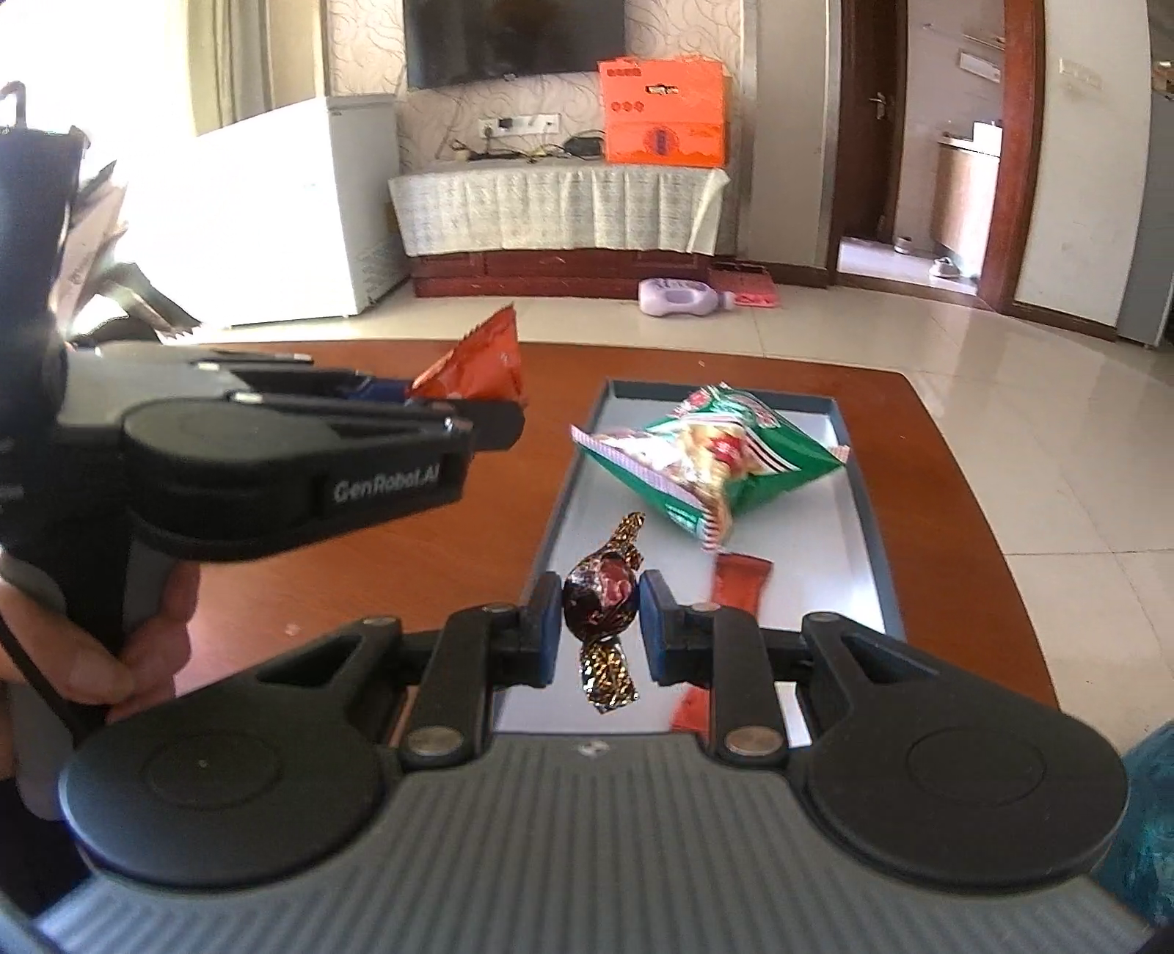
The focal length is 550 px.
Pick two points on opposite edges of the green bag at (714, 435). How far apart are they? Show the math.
Physical span ≈ 8.2 cm
Endpoints: (658, 510), (748, 392)
Span in the image = √((748 - 658)² + (510 - 392)²) = 148 px
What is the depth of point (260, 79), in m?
1.824
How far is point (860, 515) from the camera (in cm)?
29.2
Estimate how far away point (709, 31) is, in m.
1.650
